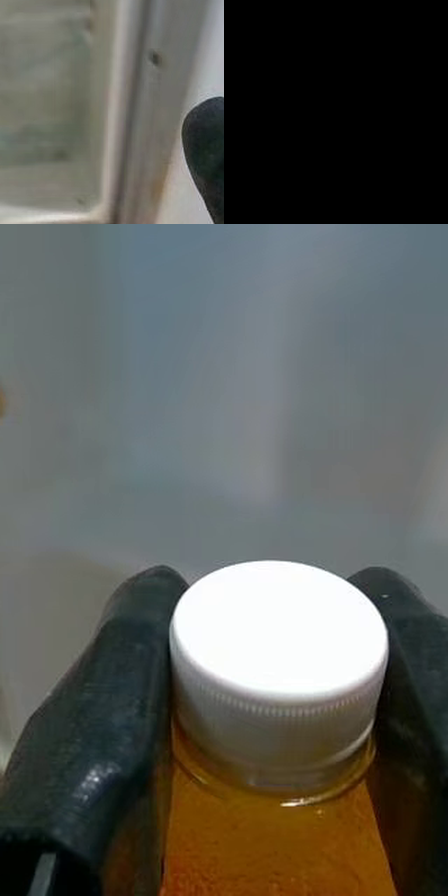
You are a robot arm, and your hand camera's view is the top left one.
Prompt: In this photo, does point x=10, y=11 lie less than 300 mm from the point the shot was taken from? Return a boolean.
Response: False

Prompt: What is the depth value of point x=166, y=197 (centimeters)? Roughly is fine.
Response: ~42 cm

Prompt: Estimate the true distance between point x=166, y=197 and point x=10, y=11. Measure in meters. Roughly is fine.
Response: ~0.22 m

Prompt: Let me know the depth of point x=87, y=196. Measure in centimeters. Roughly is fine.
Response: ~56 cm

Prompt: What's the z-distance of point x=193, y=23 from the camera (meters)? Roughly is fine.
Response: ~0.31 m

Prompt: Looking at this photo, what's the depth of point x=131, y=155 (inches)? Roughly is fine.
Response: ~17 in

